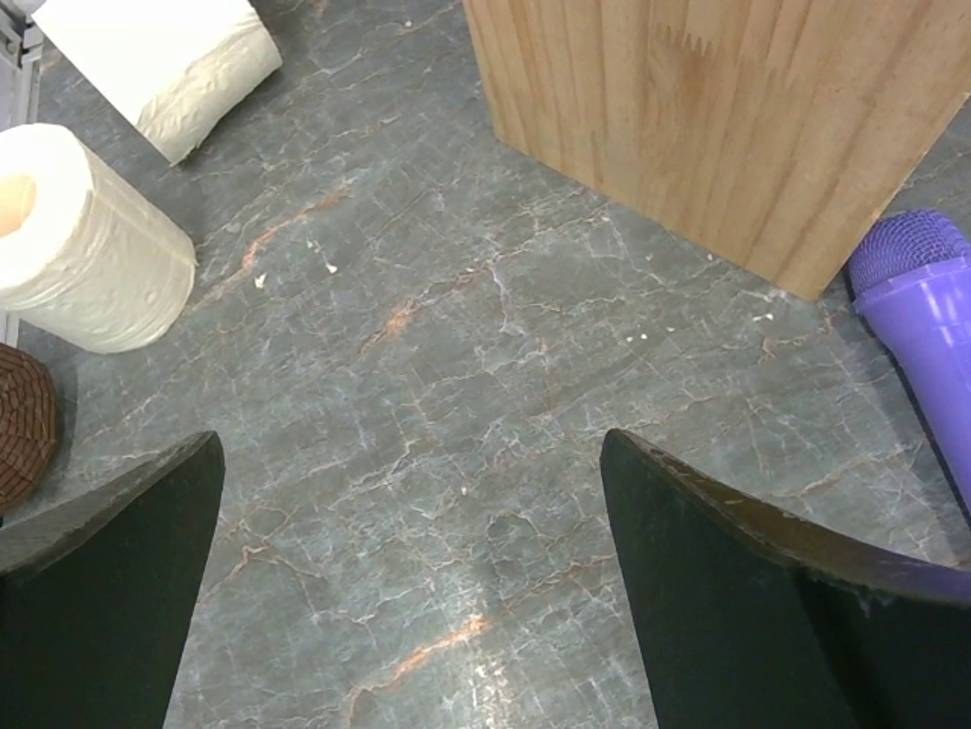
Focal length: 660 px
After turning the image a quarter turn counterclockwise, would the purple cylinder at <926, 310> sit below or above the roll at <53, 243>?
above

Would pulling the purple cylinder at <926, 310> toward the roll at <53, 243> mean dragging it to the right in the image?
no

